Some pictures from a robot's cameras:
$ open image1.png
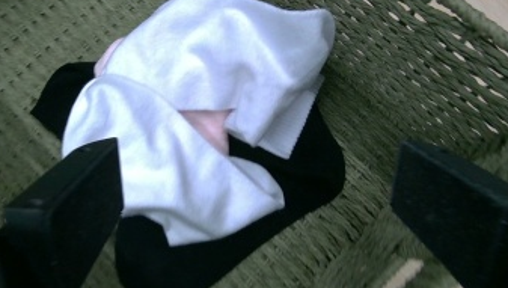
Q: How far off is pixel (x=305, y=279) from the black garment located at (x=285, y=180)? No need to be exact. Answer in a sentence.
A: The distance is about 71 mm.
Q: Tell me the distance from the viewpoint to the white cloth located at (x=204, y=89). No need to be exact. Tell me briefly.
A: 221 mm or so.
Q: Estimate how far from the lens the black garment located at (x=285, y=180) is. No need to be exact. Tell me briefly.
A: Somewhere near 240 mm.
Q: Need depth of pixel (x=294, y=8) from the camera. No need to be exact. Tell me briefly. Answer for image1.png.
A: 237 mm, roughly.
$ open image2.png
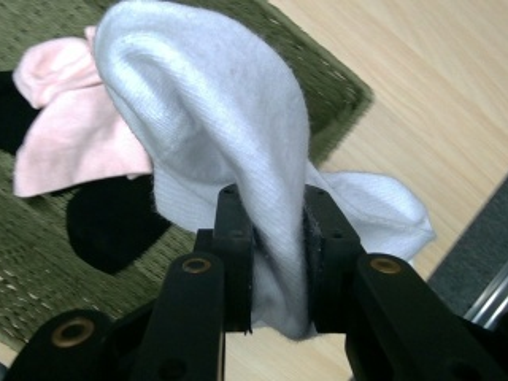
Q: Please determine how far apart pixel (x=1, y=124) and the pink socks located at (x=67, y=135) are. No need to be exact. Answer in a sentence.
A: It comes to 73 mm.
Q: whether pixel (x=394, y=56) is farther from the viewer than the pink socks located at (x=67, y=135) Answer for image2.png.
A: yes
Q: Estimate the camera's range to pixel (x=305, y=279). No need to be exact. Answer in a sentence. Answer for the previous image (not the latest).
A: The depth is 237 mm.
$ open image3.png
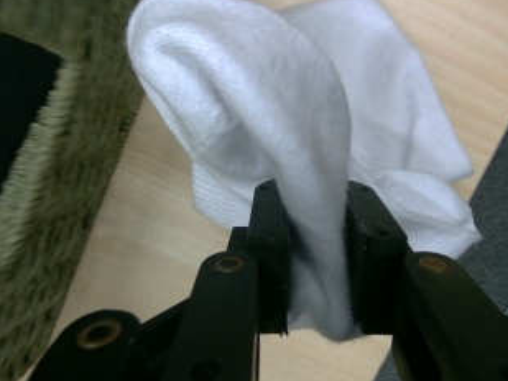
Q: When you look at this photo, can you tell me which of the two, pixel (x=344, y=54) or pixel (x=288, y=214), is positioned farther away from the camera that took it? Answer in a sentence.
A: Pixel (x=344, y=54) is the more distant one.
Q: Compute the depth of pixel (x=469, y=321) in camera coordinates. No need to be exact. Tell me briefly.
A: Somewhere near 53 mm.
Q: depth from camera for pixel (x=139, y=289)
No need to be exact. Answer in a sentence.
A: The depth is 209 mm.
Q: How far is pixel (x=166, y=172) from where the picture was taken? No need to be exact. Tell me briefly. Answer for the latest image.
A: 197 mm or so.
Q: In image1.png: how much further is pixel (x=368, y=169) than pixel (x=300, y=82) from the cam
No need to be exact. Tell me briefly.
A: Around 57 mm deeper.
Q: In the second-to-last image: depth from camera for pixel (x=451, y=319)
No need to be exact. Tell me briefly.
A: Close to 57 mm.
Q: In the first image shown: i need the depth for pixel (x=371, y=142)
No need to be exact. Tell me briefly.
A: 254 mm from the camera.
